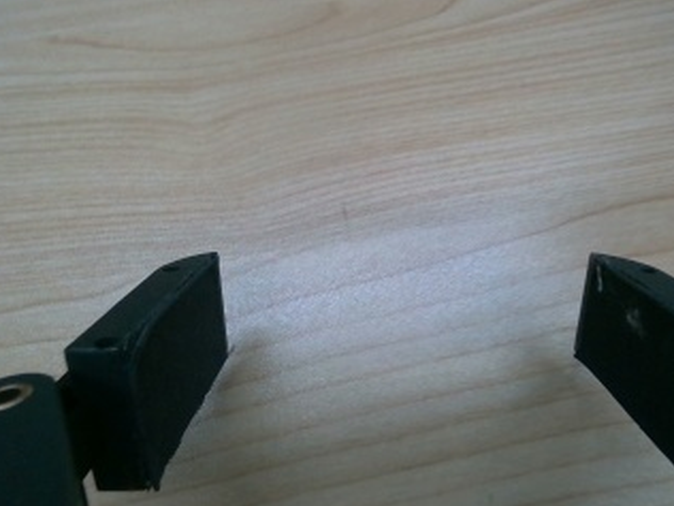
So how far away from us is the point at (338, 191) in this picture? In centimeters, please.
~13.0 centimeters
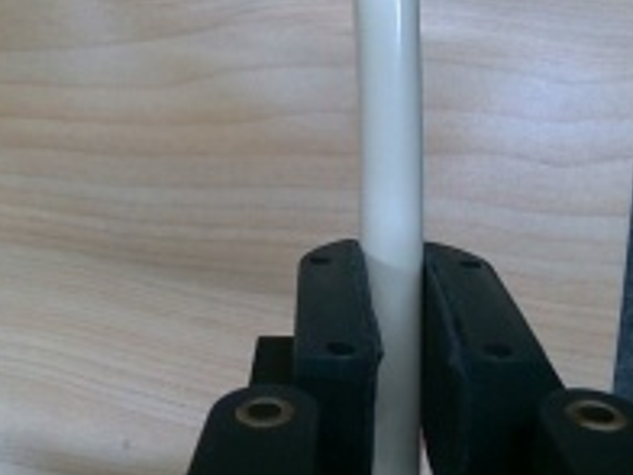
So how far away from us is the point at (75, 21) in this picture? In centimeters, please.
~23.3 centimeters
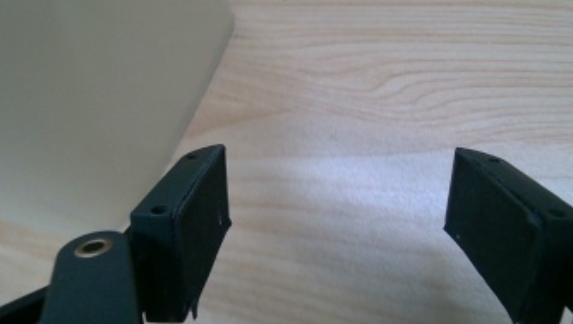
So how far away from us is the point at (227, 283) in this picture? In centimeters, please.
~13.3 centimeters
